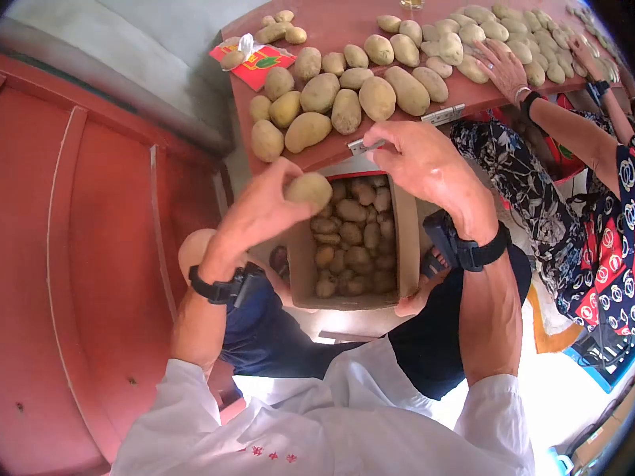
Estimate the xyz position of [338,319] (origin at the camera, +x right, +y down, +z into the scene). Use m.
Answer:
(0.072, 0.270, 0.779)

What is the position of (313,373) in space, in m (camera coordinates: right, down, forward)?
(-0.005, 0.310, 0.497)

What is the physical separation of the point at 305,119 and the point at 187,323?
379mm

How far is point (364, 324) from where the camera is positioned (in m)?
0.748

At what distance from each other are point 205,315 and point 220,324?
42mm

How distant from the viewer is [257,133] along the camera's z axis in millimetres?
417

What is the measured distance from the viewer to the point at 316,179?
0.347m

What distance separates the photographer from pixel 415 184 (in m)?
0.218

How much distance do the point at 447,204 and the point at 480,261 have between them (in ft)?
0.224

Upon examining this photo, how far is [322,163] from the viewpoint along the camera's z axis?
1.484 feet

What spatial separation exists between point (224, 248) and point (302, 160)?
0.828ft

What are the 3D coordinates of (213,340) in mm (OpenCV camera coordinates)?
(-155, 157, 322)

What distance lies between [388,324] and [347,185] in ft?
1.491

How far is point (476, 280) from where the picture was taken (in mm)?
215

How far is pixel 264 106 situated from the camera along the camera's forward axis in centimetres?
44.4

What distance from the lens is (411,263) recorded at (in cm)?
55.8

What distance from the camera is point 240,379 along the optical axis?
412 mm

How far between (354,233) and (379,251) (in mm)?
95
